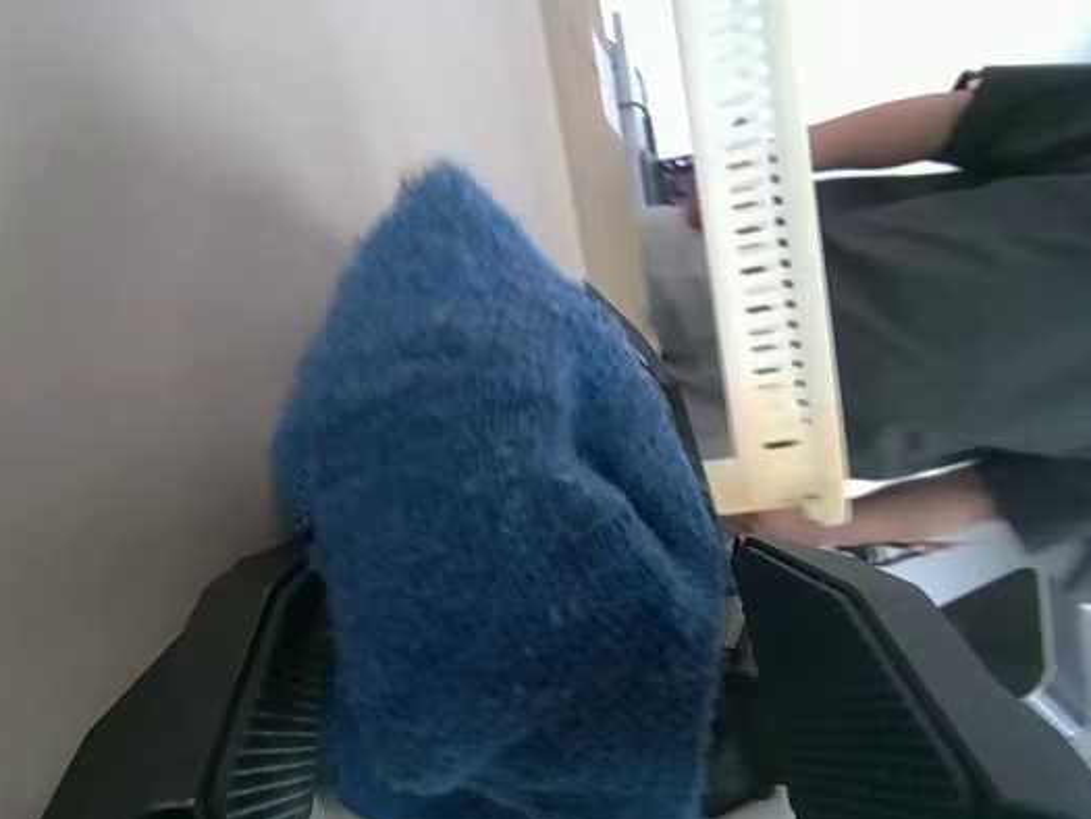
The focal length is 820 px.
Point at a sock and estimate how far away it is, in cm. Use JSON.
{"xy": [503, 601], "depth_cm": 7.9}
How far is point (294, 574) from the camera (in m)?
0.08
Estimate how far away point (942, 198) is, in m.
0.92
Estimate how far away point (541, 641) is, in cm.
8.0
